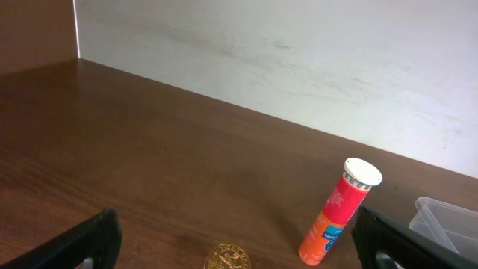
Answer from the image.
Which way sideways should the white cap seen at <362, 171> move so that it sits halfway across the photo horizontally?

left

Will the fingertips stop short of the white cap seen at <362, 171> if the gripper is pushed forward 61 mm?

yes

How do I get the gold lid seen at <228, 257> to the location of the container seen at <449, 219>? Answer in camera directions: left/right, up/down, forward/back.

right 252 mm, up 36 mm, forward 14 mm

